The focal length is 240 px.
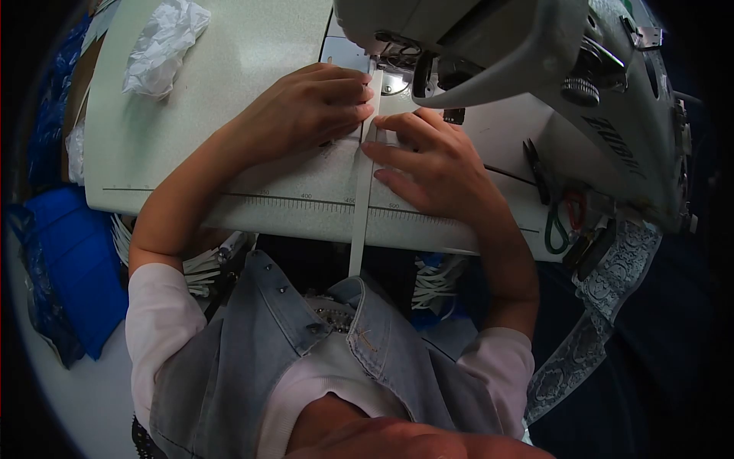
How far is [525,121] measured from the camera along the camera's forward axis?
0.24m

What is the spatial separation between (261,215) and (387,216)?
0.15 metres

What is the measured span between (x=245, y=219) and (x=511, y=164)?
346 millimetres

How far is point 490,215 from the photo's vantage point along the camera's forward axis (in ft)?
0.71

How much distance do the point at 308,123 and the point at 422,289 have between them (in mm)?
795

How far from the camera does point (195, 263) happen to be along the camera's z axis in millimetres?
709

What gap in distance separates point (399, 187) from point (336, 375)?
0.706ft

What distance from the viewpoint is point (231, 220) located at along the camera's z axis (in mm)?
259

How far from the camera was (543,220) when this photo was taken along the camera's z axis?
29.2 cm

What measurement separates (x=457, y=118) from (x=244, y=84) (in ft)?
0.74

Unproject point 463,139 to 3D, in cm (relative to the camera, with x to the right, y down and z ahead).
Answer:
(9.3, -8.7, 19.8)

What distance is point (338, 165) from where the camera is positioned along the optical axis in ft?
0.81

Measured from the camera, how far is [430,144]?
7.37 inches

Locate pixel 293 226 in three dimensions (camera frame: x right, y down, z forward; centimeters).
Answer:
(-8.6, -0.5, 26.9)

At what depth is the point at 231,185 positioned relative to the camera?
0.789ft

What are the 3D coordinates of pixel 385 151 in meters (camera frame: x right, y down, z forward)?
(0.017, -0.072, 0.206)

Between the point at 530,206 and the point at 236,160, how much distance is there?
36.9cm

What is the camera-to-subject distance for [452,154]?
18.6 centimetres
